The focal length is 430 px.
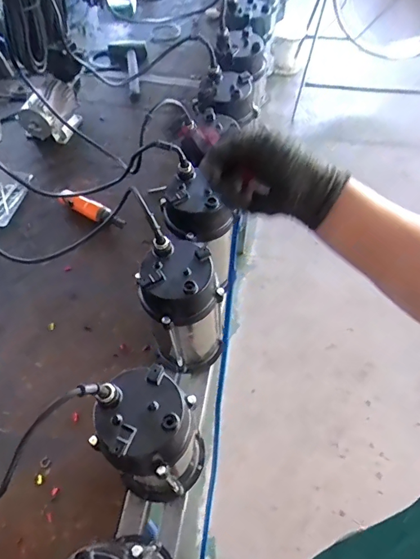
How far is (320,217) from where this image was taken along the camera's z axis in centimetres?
46.9

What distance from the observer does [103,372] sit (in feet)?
2.64

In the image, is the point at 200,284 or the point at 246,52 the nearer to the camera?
the point at 200,284

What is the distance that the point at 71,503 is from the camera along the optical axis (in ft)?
2.26

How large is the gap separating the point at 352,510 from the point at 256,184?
1.30 meters

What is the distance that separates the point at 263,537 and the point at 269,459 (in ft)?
0.78

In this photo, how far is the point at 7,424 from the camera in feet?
2.50

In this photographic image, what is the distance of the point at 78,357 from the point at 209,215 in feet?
1.20

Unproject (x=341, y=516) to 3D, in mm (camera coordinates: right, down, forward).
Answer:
(415, 750, 1353)

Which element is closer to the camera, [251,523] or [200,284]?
[200,284]

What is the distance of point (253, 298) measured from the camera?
1.77 m

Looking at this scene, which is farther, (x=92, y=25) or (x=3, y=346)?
(x=92, y=25)

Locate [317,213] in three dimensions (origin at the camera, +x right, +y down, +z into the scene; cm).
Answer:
(11.7, -7.1, 46.5)

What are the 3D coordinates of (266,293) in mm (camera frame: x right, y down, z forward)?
(231, 57, 1767)

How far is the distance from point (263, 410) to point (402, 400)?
503 millimetres

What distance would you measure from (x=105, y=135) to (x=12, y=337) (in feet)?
2.21

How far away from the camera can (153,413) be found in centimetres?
52.3

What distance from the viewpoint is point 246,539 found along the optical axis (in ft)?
4.29

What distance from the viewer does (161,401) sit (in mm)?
534

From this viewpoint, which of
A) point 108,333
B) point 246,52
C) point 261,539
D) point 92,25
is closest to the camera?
point 108,333

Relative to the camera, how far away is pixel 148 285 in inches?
24.51

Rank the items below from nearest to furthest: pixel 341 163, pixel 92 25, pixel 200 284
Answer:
1. pixel 200 284
2. pixel 92 25
3. pixel 341 163

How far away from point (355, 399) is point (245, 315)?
1.709 feet
